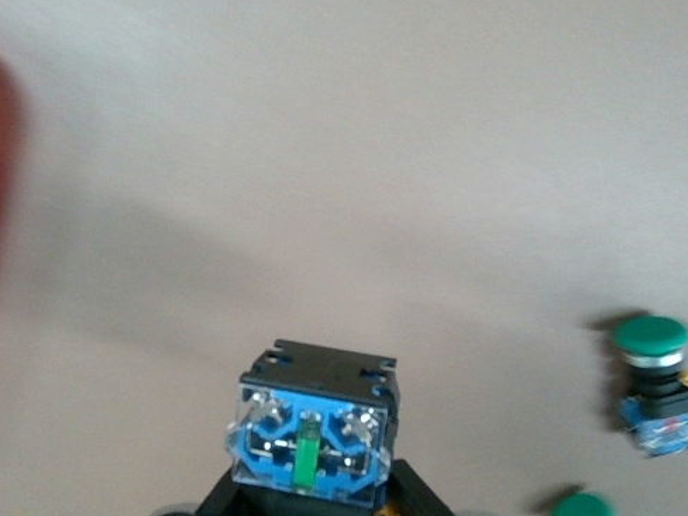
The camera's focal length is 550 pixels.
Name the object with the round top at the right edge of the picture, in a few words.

A green push button switch

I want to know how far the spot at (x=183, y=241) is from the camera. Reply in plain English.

The spot at (x=183, y=241) is at a depth of 12.1 inches.

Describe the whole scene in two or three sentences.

A pale, plain surface fills most of the view, with a black and blue electrical component with a clear cover and a green strip near the bottom, next to dark gripper parts. A push button switch with a green cap lies at the right, and another green round top is partly visible at the bottom edge. A blurry reddish shape intrudes at the left edge.

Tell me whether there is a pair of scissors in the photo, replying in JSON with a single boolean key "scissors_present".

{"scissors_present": false}

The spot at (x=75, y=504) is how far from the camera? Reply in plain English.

The depth of the spot at (x=75, y=504) is 13.3 inches.

